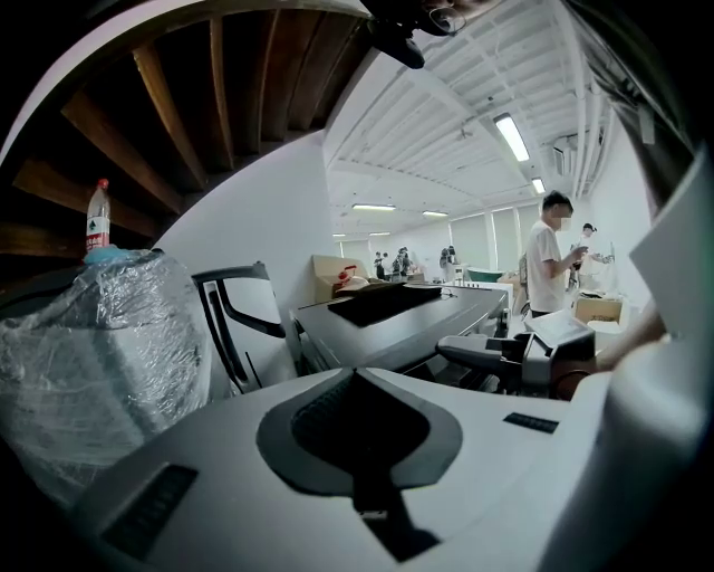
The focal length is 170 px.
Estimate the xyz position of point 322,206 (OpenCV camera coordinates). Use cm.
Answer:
(-31.2, -81.4, 157.6)

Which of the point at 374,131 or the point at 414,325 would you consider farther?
the point at 374,131

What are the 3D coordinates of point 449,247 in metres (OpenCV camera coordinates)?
(3.094, -1.307, 5.010)

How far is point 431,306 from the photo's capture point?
43.9 cm

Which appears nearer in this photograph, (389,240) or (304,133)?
(304,133)

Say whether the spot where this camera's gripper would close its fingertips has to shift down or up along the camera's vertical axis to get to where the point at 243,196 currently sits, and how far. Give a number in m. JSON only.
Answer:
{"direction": "up", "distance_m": 0.806}

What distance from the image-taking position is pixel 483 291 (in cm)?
49.8

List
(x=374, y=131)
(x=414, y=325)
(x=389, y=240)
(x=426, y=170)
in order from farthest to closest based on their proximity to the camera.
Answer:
1. (x=389, y=240)
2. (x=426, y=170)
3. (x=374, y=131)
4. (x=414, y=325)

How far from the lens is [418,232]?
216.38 inches

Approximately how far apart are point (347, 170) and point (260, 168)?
1456 millimetres

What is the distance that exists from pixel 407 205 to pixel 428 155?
2.177 metres

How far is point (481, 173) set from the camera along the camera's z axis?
2.602 m

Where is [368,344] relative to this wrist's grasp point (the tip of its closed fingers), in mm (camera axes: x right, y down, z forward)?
(18, 49, 181)

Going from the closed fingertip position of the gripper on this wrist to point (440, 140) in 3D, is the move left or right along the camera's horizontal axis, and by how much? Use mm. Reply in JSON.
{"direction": "right", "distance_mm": 1193}

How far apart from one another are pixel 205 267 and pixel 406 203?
4604 millimetres

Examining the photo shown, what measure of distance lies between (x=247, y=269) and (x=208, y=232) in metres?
0.634

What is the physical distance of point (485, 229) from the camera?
439.6cm

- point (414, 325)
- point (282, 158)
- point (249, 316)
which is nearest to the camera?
point (414, 325)

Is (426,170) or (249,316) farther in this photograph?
(426,170)

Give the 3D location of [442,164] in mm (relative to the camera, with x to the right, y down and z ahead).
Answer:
(1575, -2196, 2424)

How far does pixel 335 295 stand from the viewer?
0.963m

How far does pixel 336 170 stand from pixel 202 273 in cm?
220.4

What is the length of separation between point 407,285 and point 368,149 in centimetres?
227.6

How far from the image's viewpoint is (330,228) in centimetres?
165.2

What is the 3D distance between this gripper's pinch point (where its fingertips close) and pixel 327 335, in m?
0.260

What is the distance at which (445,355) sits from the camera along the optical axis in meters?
0.177

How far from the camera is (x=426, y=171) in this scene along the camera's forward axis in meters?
2.676
